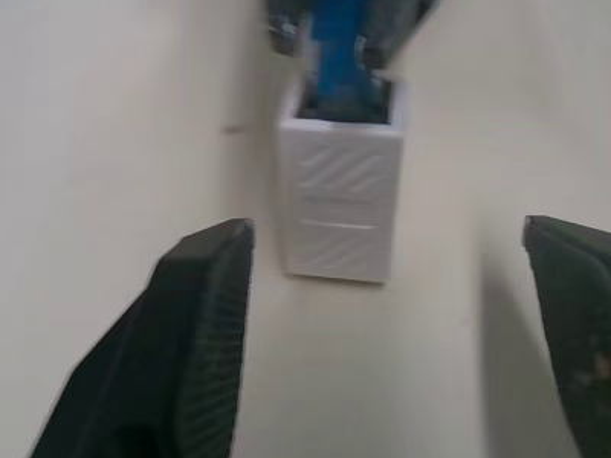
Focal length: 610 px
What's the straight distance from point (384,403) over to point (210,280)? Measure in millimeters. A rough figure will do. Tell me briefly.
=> 44 mm or so.
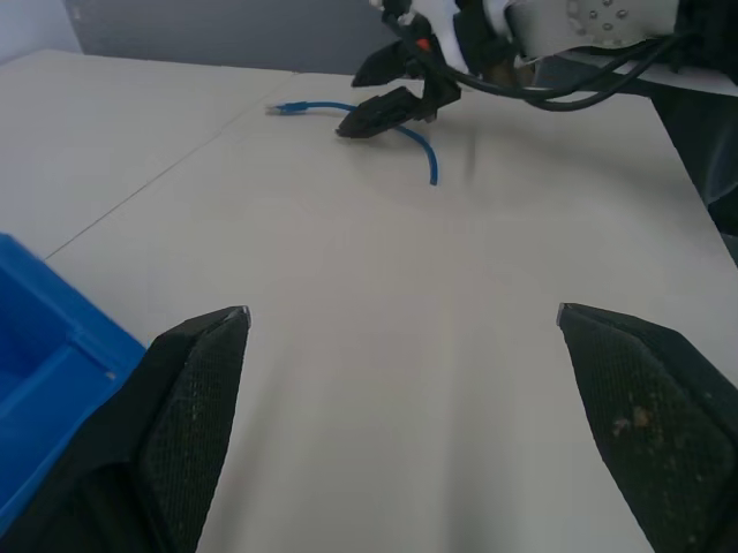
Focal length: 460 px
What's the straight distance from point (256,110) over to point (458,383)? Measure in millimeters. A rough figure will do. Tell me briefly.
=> 425 mm or so.
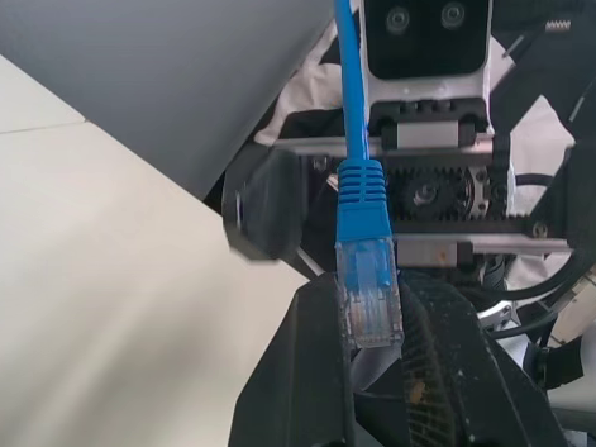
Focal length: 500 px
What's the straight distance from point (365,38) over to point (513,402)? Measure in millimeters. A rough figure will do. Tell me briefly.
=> 131 mm or so.
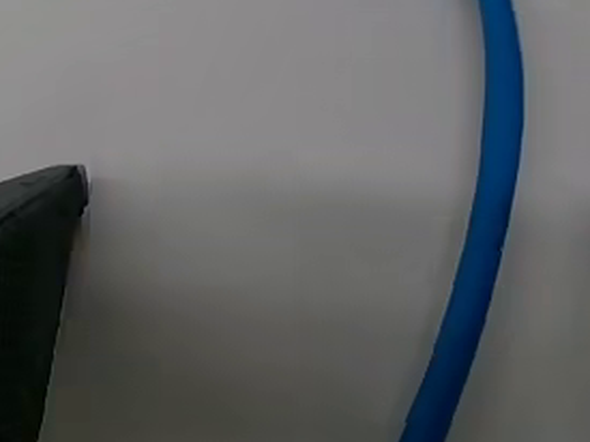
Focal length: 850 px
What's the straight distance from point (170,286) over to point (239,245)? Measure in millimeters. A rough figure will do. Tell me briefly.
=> 10 mm or so.
